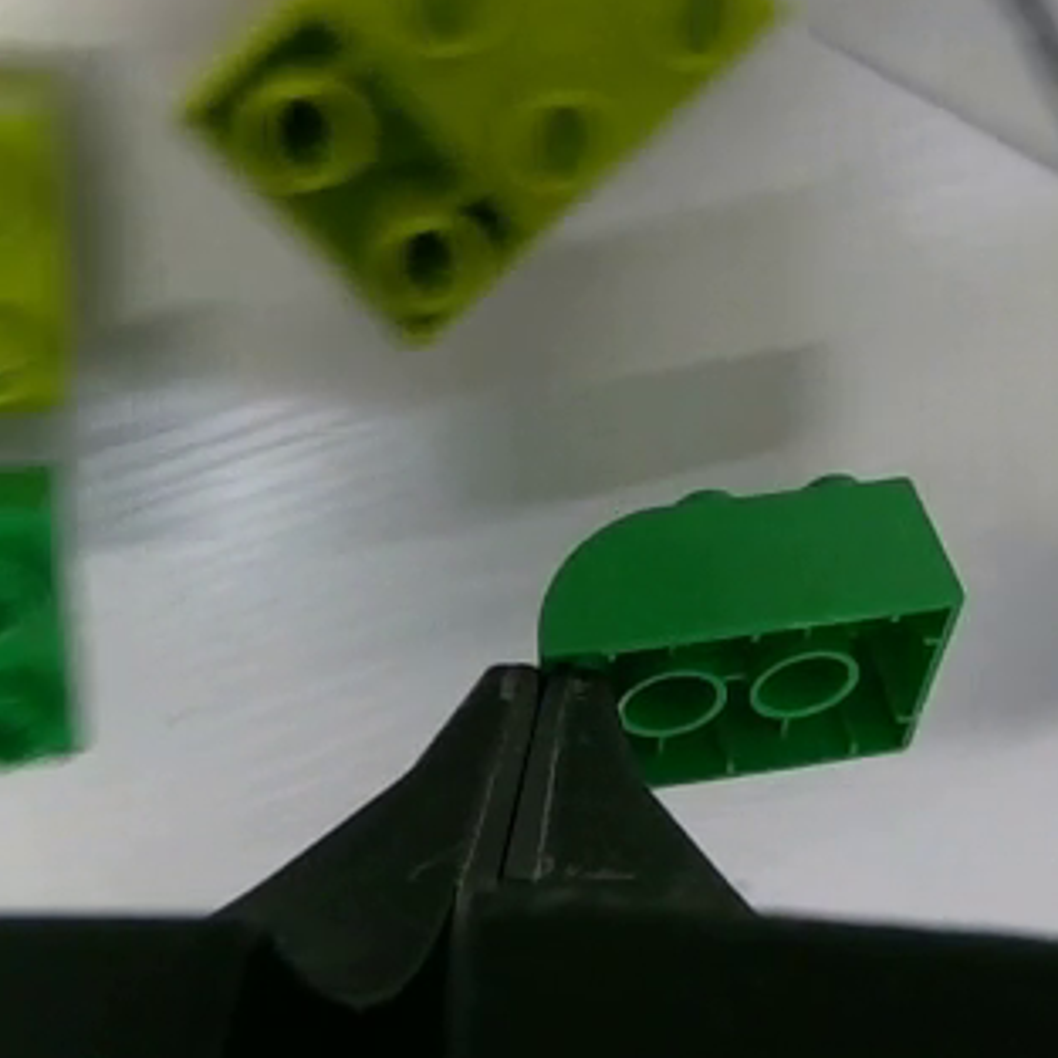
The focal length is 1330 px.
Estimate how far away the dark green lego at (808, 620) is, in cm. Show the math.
Physical size ≈ 4.7 cm
Edge pixels: (542, 659), (961, 599)
Size in the image = √((961 − 542)² + (659 − 599)²) = 423 px
Distance from the camera = focal length × physical size / size in the image = 1330 × 4.7 / 423 = 14.8 cm
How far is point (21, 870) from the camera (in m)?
0.195
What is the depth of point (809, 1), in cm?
16.0
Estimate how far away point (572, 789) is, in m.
0.105
